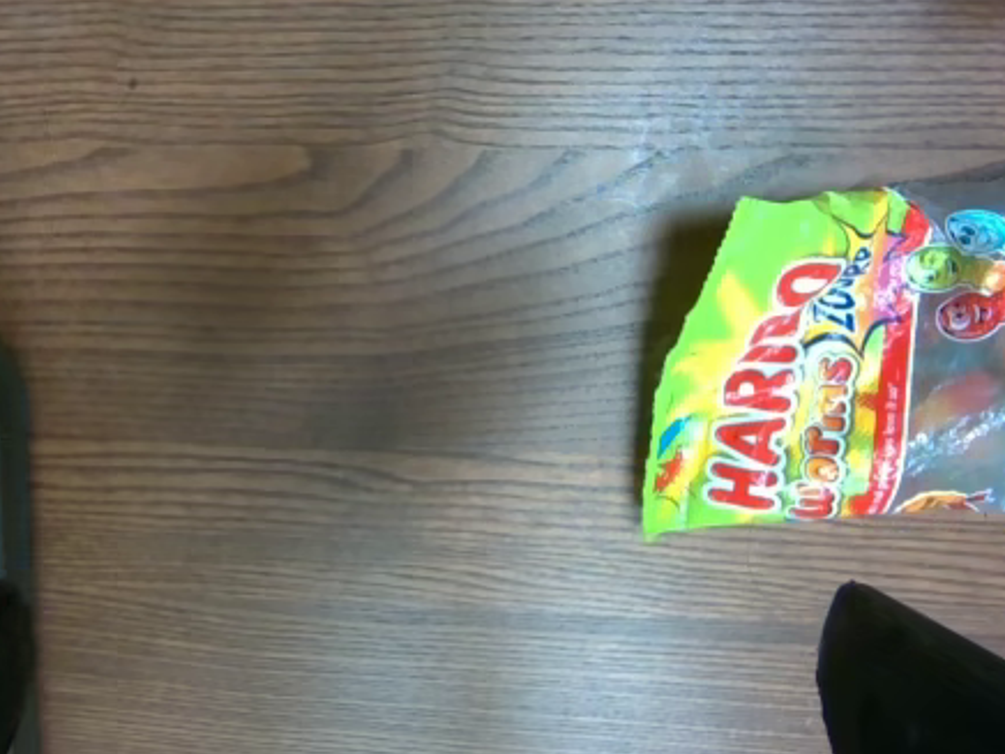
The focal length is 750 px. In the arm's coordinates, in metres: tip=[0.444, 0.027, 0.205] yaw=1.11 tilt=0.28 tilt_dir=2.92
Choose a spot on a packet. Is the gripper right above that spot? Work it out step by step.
Packet: pixel (877, 365)
Spot straight below the gripper: (449, 349)
Error right in the picture: about 0.153 m
Error up in the picture: about 0.001 m
Picture right, in the arm's axes = (cos(yaw), sin(yaw)) = (cos(1.11), sin(1.11)) = (0.445, 0.896)
Picture up, in the arm's axes = (-sin(yaw), cos(yaw)) = (-0.896, 0.445)
Move = error right * picture right + error up * picture up = 0.153 * (0.445, 0.896) + 0.001 * (-0.896, 0.445) = (0.067, 0.138) m
Goal = tip + move = (0.444, 0.027) + (0.067, 0.138) = (0.511, 0.165) m
Distance to move = sqrt(0.067^2 + 0.138^2) = 0.153 m
Lined up (within 0.02 m)? 0.153 >= 0.02, so no
